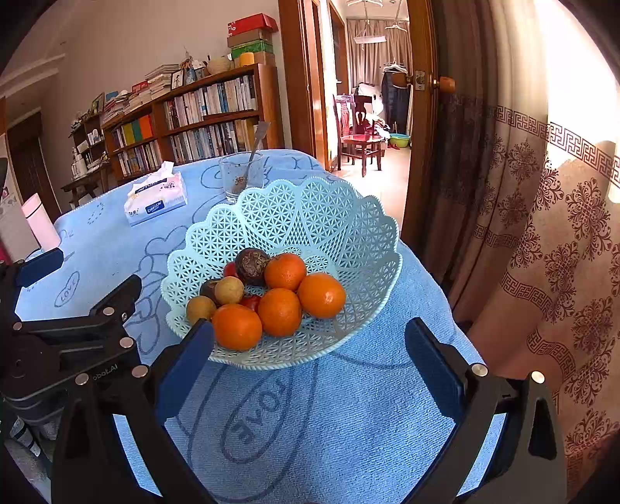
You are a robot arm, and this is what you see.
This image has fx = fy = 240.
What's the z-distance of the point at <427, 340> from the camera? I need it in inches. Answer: 3.4 in, roughly.
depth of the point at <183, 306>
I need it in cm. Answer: Maybe 19.0 cm.
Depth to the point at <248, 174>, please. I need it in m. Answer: Roughly 0.351 m from the viewpoint.
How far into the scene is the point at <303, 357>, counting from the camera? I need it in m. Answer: Around 0.124 m.
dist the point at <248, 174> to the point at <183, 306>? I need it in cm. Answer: About 23.6 cm.
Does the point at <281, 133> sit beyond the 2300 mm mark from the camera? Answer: No.
